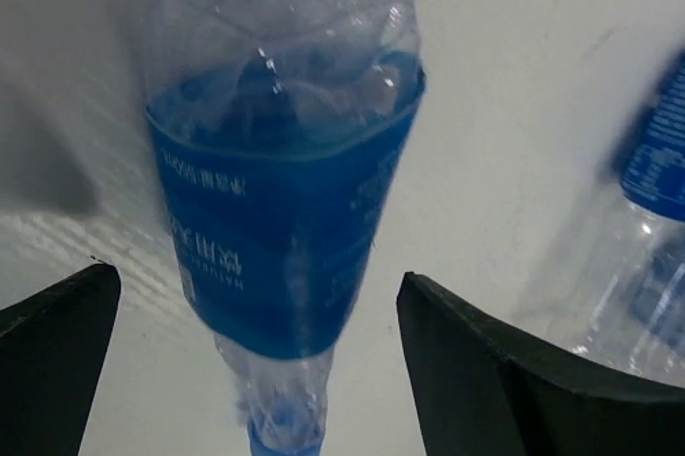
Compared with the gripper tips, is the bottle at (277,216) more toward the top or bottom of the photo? Top.
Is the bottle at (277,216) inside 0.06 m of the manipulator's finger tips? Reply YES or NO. YES.
